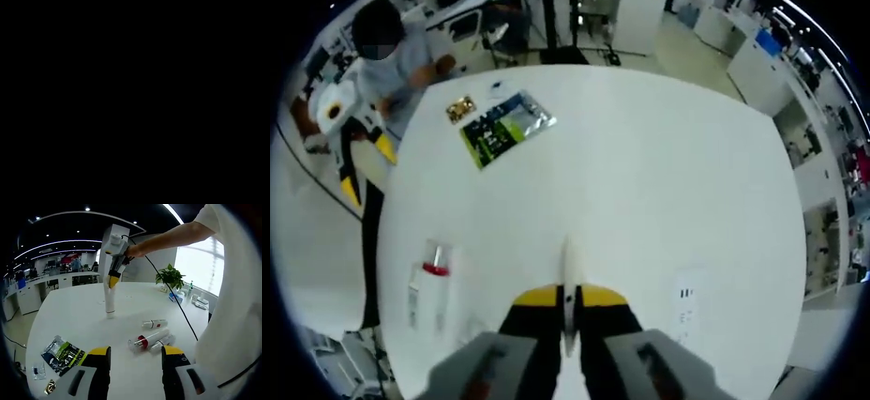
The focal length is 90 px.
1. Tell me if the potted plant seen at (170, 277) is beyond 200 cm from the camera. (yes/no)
No
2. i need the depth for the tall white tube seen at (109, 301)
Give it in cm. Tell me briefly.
Somewhere near 35.0 cm.
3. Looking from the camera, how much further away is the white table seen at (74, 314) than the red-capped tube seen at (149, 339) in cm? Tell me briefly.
8.8 cm more distance.
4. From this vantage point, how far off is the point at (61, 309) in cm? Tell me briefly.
Its depth is about 35.7 cm.
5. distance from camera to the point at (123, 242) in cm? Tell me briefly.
23.0 cm.
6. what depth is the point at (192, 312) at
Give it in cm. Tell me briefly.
Roughly 59.6 cm.
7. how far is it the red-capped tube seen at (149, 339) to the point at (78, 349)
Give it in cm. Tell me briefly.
It's about 22.6 cm.
